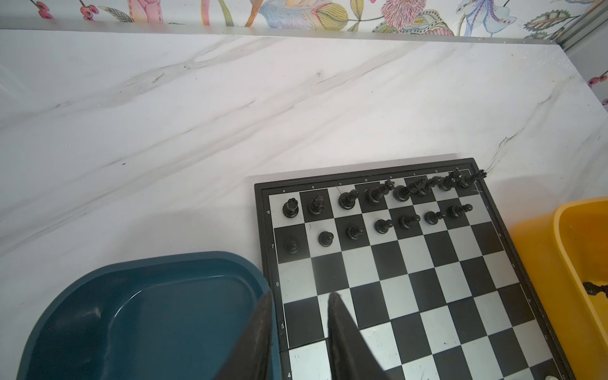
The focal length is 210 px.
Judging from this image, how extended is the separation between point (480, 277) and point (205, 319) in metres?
0.312

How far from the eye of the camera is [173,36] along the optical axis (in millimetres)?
334

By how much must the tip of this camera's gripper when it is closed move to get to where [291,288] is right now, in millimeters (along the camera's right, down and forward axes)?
(-9, 48, 124)

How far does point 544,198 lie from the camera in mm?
336

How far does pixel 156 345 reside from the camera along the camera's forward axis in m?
0.200

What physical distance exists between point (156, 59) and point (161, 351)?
13.72 inches

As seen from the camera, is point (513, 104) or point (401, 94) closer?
point (401, 94)

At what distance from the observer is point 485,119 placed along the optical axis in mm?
376

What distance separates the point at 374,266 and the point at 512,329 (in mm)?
169

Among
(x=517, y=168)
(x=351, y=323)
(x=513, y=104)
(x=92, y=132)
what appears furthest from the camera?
(x=513, y=104)

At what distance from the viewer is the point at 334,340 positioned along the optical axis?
0.077 metres

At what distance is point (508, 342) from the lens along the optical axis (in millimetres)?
233

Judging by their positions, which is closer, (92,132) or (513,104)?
(92,132)

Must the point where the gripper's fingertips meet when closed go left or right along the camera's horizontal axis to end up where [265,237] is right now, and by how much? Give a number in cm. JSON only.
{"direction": "left", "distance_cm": 3.8}

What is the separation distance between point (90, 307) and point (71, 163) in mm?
166

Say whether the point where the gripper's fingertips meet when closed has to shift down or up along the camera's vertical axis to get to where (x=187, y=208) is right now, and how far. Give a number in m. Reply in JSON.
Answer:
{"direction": "up", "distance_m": 0.025}

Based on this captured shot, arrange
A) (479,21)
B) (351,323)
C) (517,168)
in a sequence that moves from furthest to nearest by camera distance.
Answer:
(479,21) > (517,168) > (351,323)

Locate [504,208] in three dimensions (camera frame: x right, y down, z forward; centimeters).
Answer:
(30.3, 3.3, 31.7)

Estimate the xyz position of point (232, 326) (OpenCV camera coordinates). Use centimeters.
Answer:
(-6.9, 13.2, 21.3)

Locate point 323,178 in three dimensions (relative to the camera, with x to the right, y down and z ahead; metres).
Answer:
(0.028, -0.007, 0.265)

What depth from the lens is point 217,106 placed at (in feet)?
0.993

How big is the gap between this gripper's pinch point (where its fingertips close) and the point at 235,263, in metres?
0.104

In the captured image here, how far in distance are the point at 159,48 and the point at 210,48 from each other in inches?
2.87

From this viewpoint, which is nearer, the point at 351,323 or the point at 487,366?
the point at 351,323

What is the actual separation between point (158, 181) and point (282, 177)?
0.148 metres

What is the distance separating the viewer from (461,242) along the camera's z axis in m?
0.265

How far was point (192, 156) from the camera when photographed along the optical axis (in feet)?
0.893
